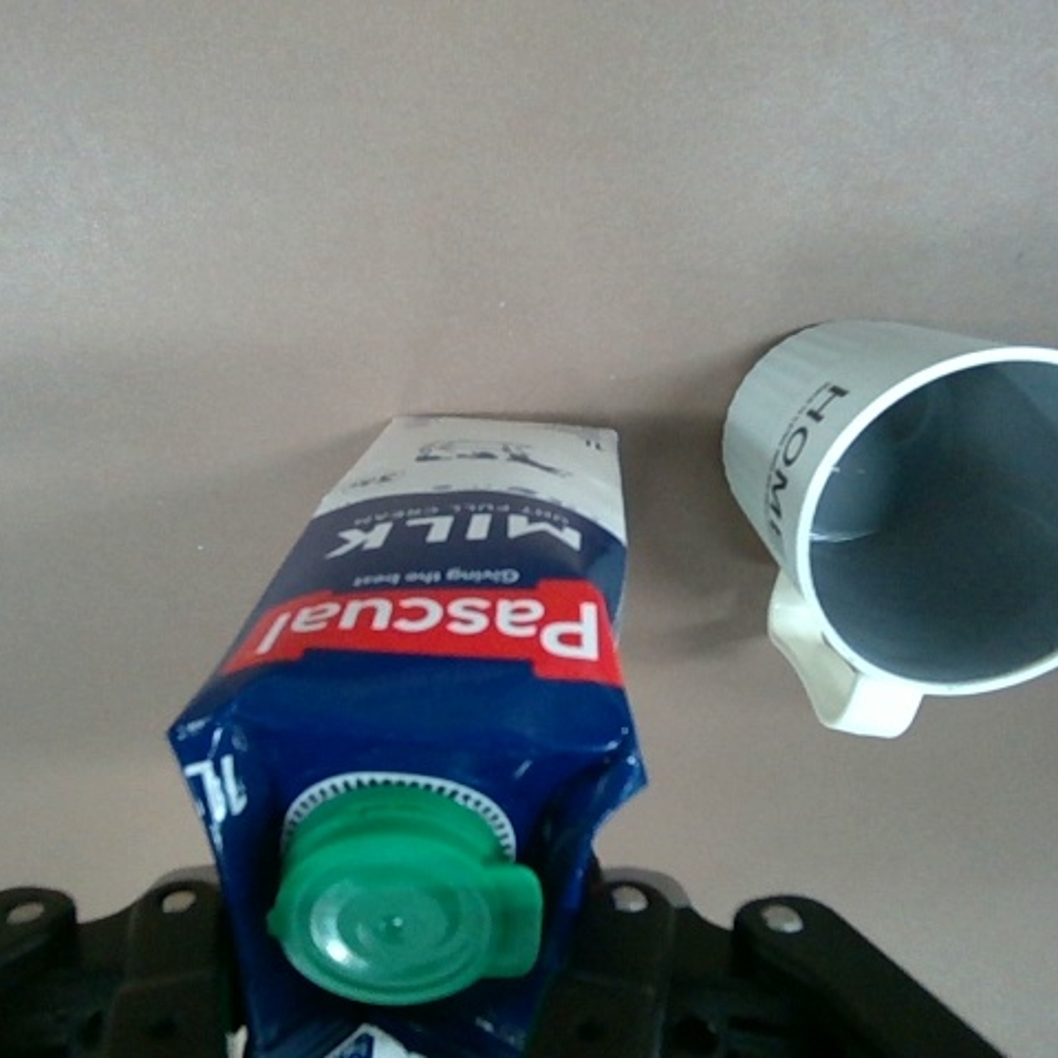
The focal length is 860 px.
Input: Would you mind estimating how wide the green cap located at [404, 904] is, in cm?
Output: About 3.2 cm, judging by the image.
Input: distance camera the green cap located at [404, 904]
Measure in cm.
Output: The camera is 10.2 cm from the green cap located at [404, 904].
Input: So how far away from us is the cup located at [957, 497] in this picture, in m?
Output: Close to 0.260 m.
